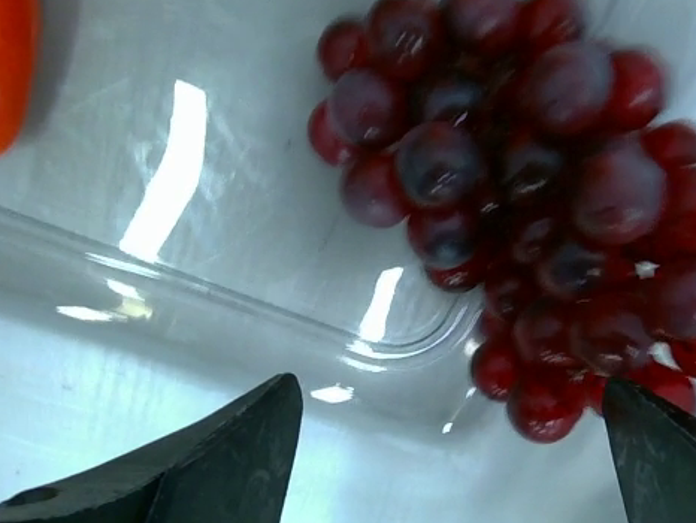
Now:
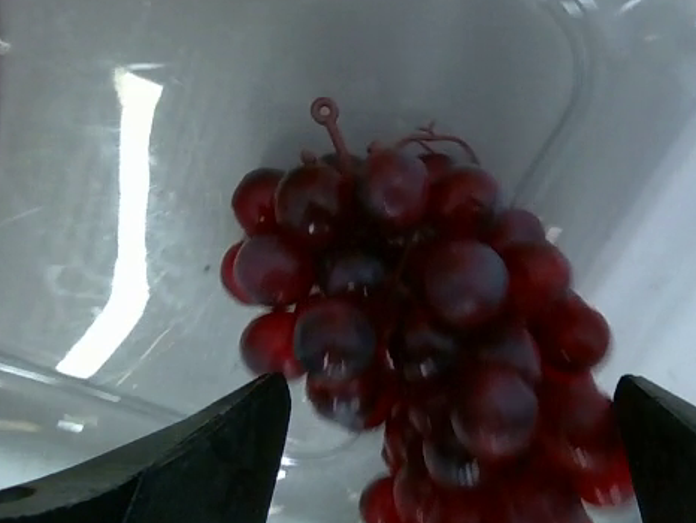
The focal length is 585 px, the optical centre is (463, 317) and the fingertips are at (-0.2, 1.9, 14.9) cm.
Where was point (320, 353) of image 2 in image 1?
[427, 172]
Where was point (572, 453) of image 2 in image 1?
out of view
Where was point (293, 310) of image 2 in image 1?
[389, 151]
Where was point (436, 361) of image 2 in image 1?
[542, 176]
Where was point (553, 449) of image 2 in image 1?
[679, 233]
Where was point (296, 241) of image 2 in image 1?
[390, 70]
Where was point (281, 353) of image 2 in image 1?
[383, 190]
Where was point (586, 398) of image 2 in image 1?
out of view
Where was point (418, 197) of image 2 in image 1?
[509, 17]
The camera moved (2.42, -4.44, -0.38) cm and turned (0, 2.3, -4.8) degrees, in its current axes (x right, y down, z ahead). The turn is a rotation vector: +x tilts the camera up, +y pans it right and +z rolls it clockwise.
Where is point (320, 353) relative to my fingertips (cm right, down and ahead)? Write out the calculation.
Same point in image 1: (427, 172)
Lens distortion: small
Corrected for the turn = (427, 172) rotated by (0, -2.3, 4.8) degrees = (416, 168)
Disparity in y = 168 − 353 = -185 px
Pixels from centre = 168 − 317 = -149 px
Depth = (focal length × move down − pixels from centre × move ahead) / disparity = (585 × (-4.44) − (-149) × (-0.38)) / (-185) = (-2597.4 − 56.62) / (-185) = -2654.02 / (-185) = 14.3 cm
Right of the camera = (x − centre x) × depth / focal length = (320 − 463) × 14.3 / 585 = -3.5 cm
Down from the camera = (y − centre y) × depth / focal length = (353 − 317) × 14.3 / 585 = 0.9 cm
From the fingertips = (right, down, depth) − fingertips = (-3.5, 0.9, 14.3) − (-0.2, 1.9, 14.9) = (-3.3, -1.0, -0.6) cm
Between the fingers? maybe
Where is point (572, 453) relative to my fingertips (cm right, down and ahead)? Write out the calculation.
Same point in image 1: out of view, so can't triangulate
Depth by eye ≈ 13.7 cm
Right of the camera = (x − centre x) × depth / focal length = (572 − 463) × 13.7 / 585 = 2.6 cm
Down from the camera = (y − centre y) × depth / focal length = (453 − 317) × 13.7 / 585 = 3.2 cm
From the fingertips = (right, down, depth) − fingertips = (2.6, 3.2, 13.7) − (-0.2, 1.9, 14.9) = (2.8, 1.3, -1.2) cm
Between the fingers? maybe
